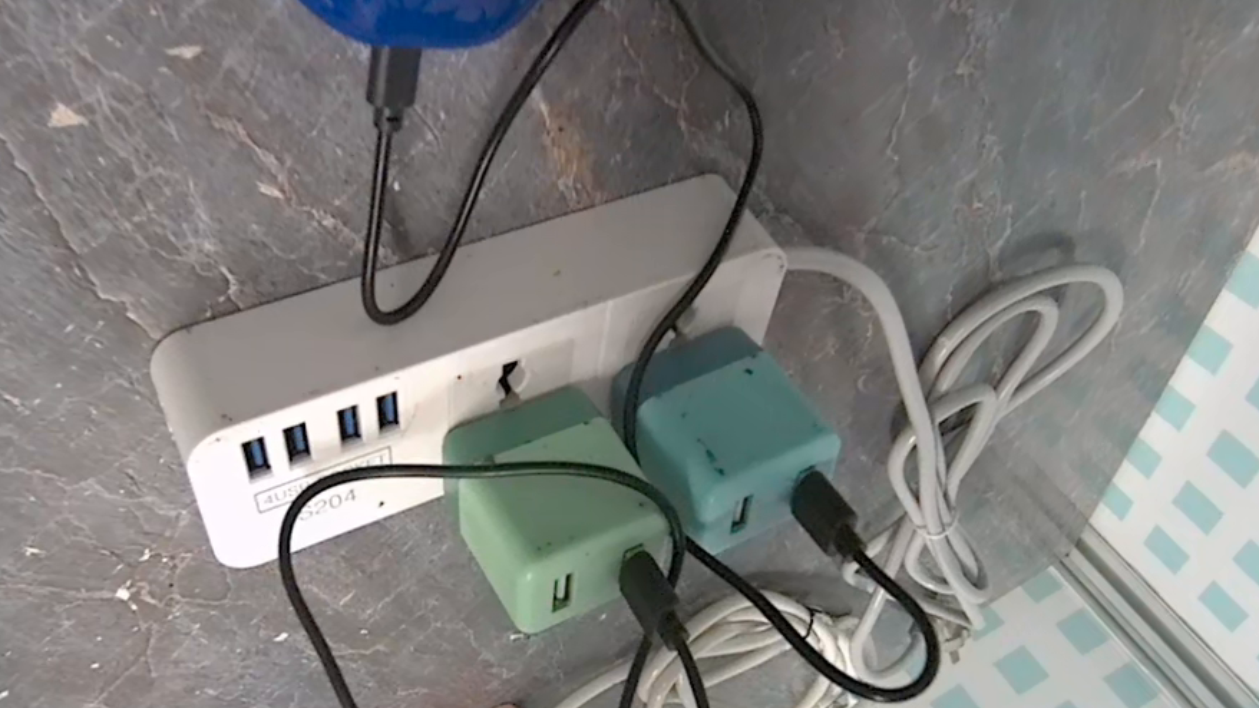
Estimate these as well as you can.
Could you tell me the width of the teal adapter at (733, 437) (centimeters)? 5.0 centimeters.
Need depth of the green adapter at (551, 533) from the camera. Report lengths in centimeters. 21.6 centimeters.
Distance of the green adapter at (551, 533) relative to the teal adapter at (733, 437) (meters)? 0.052 meters.
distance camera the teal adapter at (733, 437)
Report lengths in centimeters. 23.2 centimeters.
